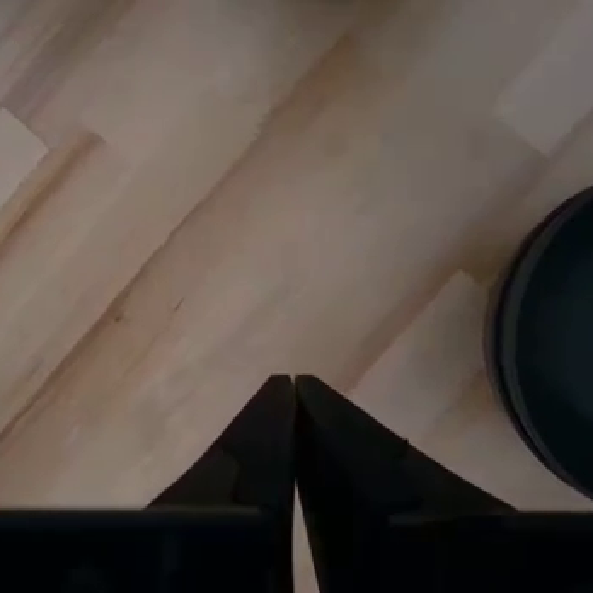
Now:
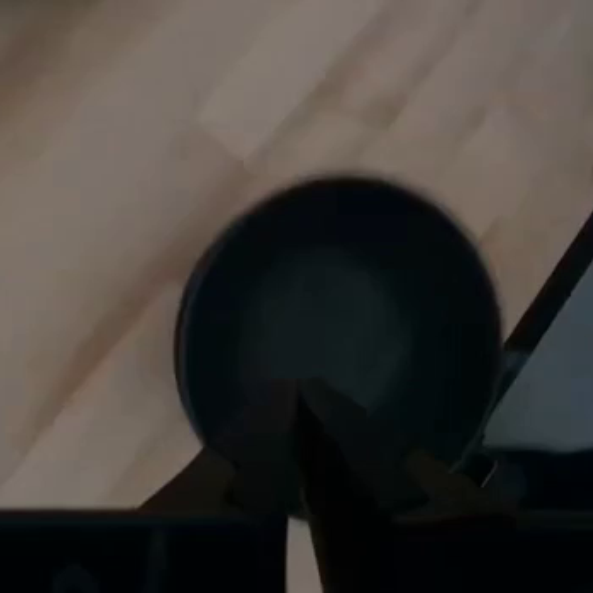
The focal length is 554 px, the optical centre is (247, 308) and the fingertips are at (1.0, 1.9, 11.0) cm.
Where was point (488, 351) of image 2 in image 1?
out of view
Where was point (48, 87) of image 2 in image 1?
[353, 93]
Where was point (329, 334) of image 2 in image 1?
out of view
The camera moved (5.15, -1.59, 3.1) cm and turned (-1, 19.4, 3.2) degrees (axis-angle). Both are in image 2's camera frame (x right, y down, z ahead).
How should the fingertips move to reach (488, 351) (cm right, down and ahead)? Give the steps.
Same point in image 1: out of view, so can't triangulate
Estimated depth: about 26.6 cm
Right of the camera = (x - centre x) * depth / focal length = (488 - 247) * 26.6 / 554 = 11.6 cm
Down from the camera = (y - centre y) * depth / focal length = (351 - 308) * 26.6 / 554 = 2.1 cm
From the fingertips = (right, down, depth) - fingertips = (11.6, 2.1, 26.6) - (1.0, 1.9, 11.0) = (10.6, 0.2, 15.6) cm
Would the fingertips close on that exact spot? no
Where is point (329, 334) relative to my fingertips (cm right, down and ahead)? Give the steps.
Same point in image 1: out of view, so can't triangulate
Estimated depth: about 29.7 cm
Right of the camera = (x - centre x) * depth / focal length = (329 - 247) * 29.7 / 554 = 4.4 cm
Down from the camera = (y - centre y) * depth / focal length = (334 - 308) * 29.7 / 554 = 1.4 cm
From the fingertips = (right, down, depth) - fingertips = (4.4, 1.4, 29.7) - (1.0, 1.9, 11.0) = (3.4, -0.5, 18.7) cm
Would the fingertips close on that exact spot? no
